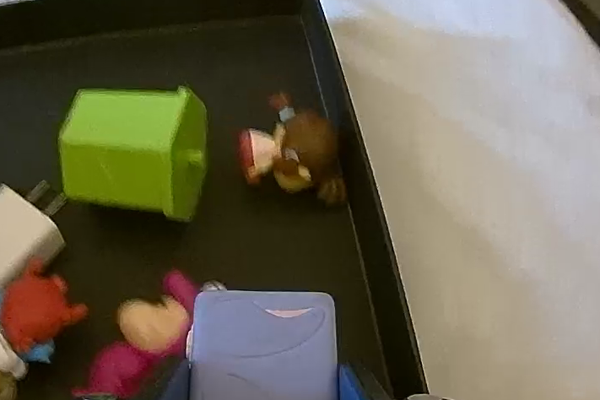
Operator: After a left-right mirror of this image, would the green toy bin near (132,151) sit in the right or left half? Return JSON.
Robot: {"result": "right"}
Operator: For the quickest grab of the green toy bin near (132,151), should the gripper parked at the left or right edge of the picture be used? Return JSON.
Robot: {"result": "left"}
